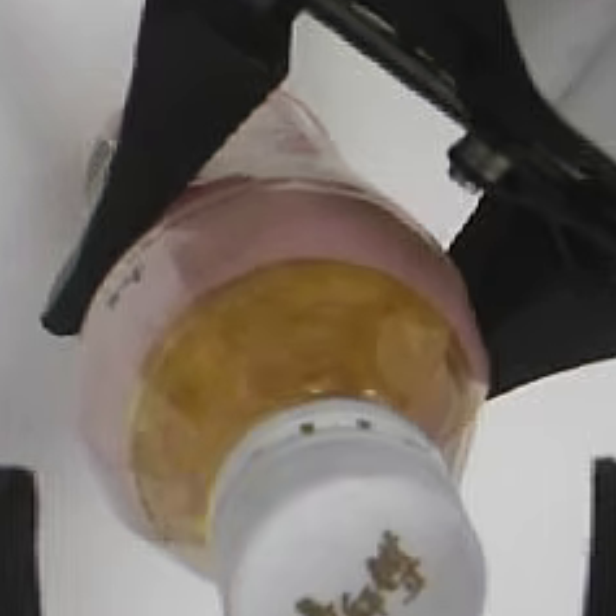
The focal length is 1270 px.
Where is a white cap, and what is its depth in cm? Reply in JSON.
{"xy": [349, 562], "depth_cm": 15.5}
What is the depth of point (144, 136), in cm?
23.1
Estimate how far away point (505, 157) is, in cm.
23.3
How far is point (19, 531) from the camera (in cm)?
11.2
